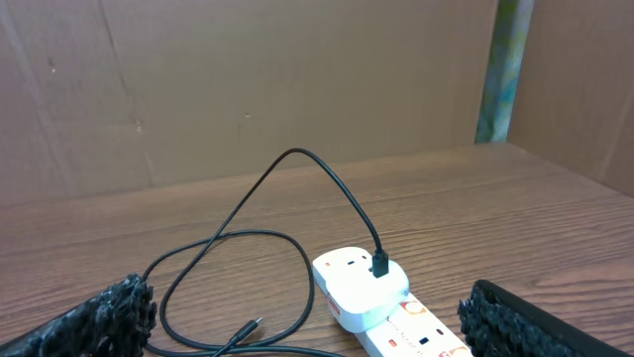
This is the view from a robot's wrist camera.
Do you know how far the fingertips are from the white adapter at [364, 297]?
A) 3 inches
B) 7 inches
B

